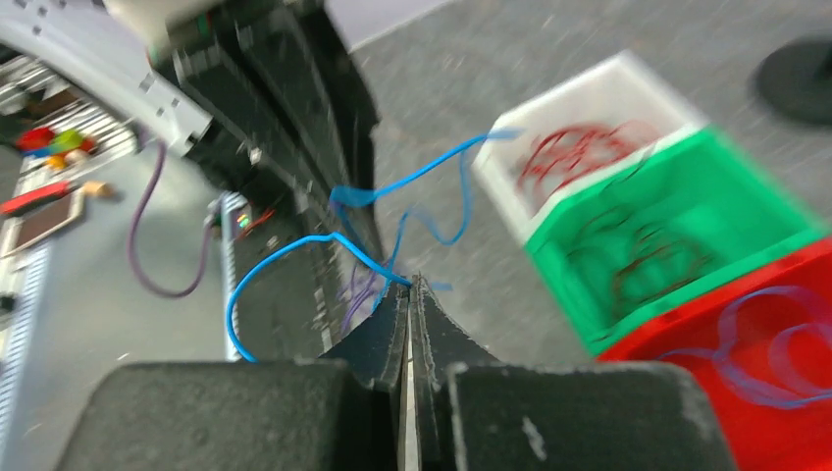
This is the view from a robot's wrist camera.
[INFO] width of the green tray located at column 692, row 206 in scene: 0.12 m
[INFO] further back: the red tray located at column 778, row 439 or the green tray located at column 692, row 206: the green tray
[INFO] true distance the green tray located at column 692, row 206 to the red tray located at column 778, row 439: 0.20 m
